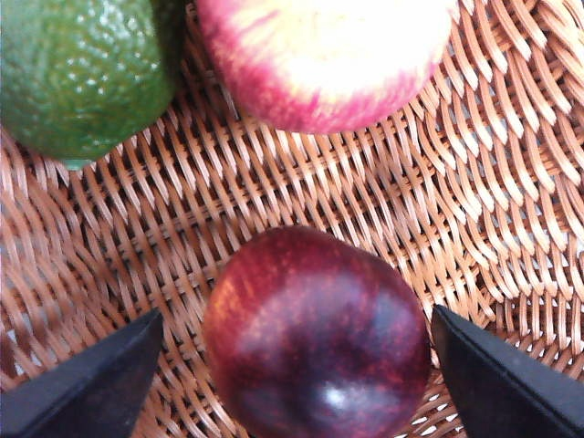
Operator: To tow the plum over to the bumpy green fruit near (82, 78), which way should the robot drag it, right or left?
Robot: left
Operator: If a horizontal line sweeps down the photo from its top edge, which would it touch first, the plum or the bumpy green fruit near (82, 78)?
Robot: the bumpy green fruit
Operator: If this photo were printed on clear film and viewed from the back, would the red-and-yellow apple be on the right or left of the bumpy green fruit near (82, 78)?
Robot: left
